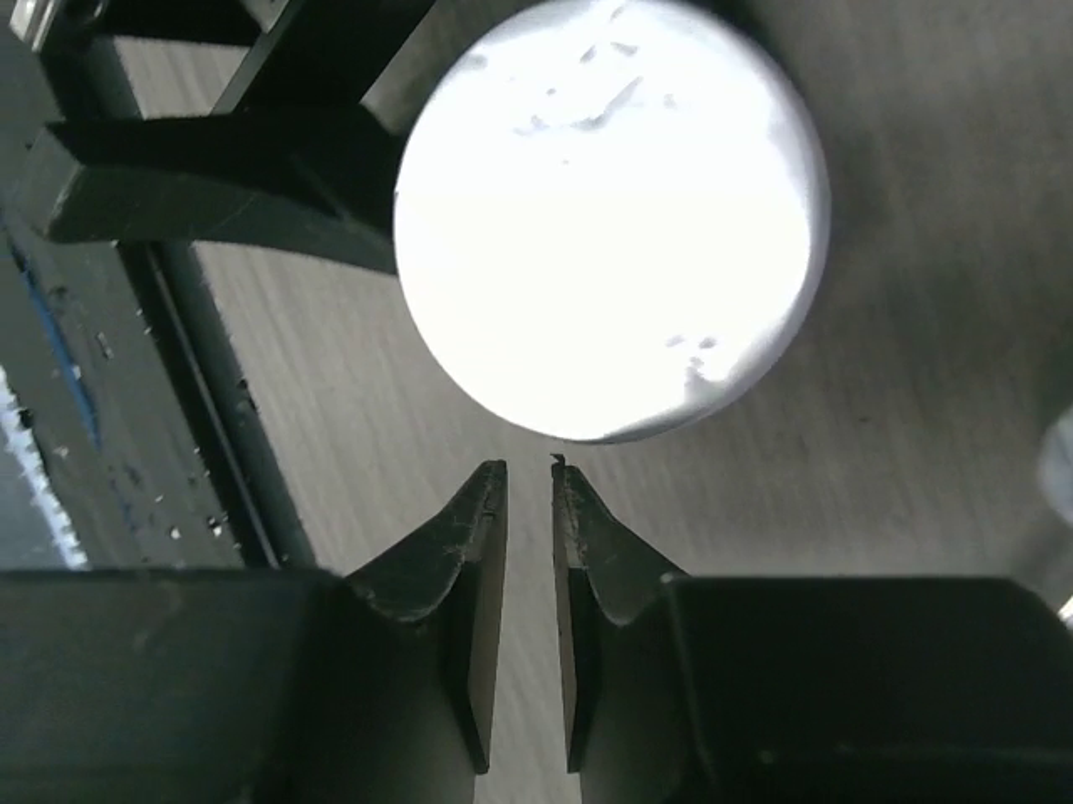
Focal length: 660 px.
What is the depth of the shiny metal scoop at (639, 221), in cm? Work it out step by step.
Actual span ≈ 8.1 cm
Edge pixels: (394, 221), (827, 221)
Span in the image = 827 − 394 = 433 px
Distance = focal length × actual span ÷ span in the image = 660 × 8.1 ÷ 433 = 12.3 cm
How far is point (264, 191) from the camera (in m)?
0.135
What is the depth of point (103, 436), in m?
0.299
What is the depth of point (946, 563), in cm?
17.2
